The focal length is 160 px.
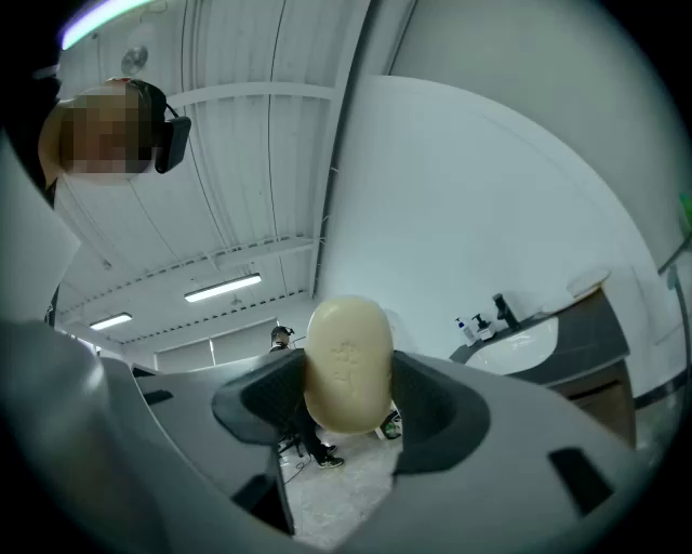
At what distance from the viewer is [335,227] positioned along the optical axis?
2.05m

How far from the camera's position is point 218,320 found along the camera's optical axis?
3175mm

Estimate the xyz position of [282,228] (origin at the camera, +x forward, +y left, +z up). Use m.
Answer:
(2.203, 0.907, 0.629)

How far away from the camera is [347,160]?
1.43m

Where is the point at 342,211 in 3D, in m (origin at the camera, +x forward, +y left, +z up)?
(1.799, 0.042, 0.703)

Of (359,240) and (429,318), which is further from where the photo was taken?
(359,240)

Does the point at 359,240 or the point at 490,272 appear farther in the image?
the point at 359,240

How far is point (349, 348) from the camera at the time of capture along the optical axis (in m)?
0.09

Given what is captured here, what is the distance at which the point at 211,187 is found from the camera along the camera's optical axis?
1287 millimetres

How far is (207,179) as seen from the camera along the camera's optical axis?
3.920 ft

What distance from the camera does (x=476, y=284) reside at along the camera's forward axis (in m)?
0.70

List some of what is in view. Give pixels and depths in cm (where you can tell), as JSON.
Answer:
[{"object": "white sink", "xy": [522, 344]}, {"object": "soap", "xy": [349, 364], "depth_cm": 8.7}]

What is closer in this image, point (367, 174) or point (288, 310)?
point (367, 174)

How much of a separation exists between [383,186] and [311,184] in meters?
1.10

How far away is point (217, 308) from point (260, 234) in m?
2.25

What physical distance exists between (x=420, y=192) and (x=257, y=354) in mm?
3995

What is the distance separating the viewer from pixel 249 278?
215.5 centimetres
